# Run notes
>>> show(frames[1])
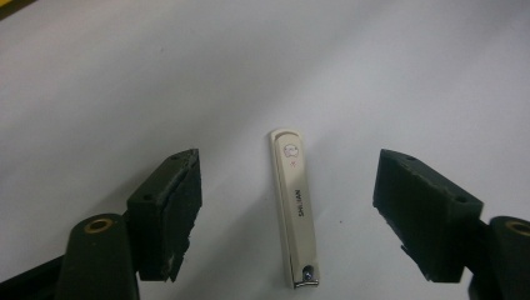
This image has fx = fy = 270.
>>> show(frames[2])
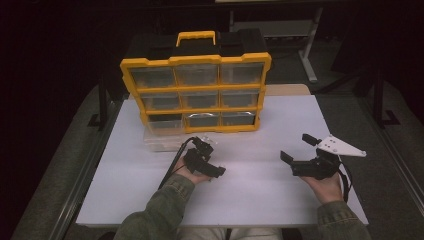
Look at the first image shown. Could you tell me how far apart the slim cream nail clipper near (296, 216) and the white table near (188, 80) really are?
~88 mm
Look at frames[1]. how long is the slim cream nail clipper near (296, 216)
71 mm.
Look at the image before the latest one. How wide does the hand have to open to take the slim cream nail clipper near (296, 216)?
16 mm, roughly.
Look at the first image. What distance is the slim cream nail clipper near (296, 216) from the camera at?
118 mm or so.
